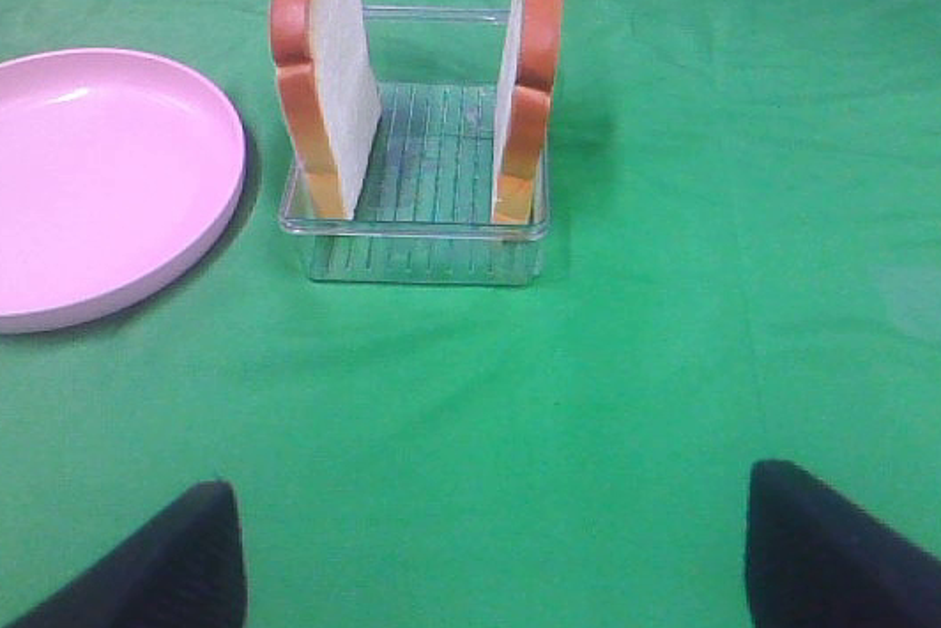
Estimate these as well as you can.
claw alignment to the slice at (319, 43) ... 3 inches to the left, then 1 inch up
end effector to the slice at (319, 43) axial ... 13 inches
